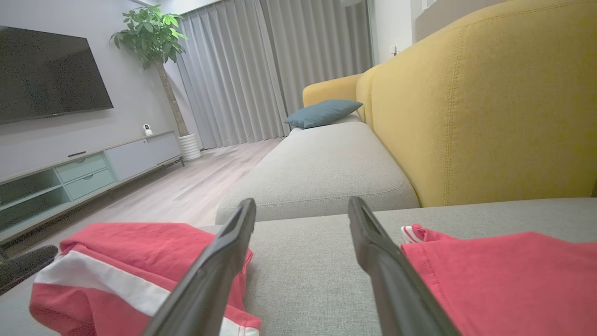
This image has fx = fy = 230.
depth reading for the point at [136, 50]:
2.8 metres.
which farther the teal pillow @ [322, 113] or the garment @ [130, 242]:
The teal pillow.
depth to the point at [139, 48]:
2.8 metres.
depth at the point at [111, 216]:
1.8 metres.
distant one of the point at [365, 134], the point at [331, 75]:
The point at [331, 75].
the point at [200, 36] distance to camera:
3.4 metres.
